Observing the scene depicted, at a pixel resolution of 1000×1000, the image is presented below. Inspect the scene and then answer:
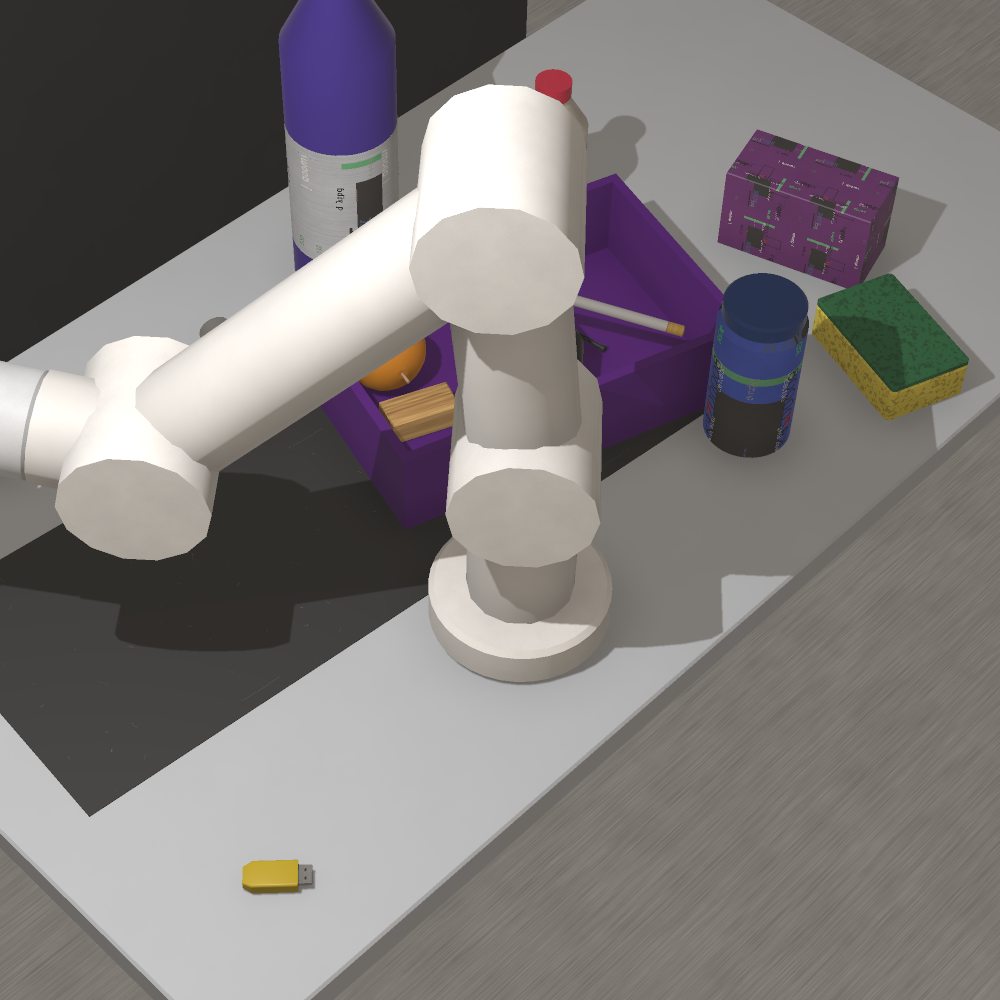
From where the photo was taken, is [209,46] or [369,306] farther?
[209,46]

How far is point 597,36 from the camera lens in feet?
6.57

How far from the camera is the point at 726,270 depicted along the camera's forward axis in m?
1.80

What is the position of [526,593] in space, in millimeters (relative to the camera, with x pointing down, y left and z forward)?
(64, -18, 1480)

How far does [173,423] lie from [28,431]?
9.8 cm

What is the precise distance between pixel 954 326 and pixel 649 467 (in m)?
0.30

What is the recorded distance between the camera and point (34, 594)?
61.33 inches

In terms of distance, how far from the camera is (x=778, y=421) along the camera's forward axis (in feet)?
5.34

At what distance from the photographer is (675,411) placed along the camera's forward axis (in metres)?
1.68

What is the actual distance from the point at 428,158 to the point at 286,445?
447mm

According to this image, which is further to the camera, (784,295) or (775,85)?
(775,85)

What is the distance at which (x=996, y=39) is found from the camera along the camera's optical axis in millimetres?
2991

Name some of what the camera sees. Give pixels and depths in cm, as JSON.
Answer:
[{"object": "block", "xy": [420, 411], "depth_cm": 164.9}, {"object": "plug", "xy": [275, 876], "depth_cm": 139.9}]

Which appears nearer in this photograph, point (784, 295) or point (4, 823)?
point (4, 823)

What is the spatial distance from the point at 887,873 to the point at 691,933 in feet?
0.69

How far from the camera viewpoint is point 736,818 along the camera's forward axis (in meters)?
2.15

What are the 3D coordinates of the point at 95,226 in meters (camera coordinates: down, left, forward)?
(-0.255, 0.378, 2.006)

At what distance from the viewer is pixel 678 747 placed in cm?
220.6
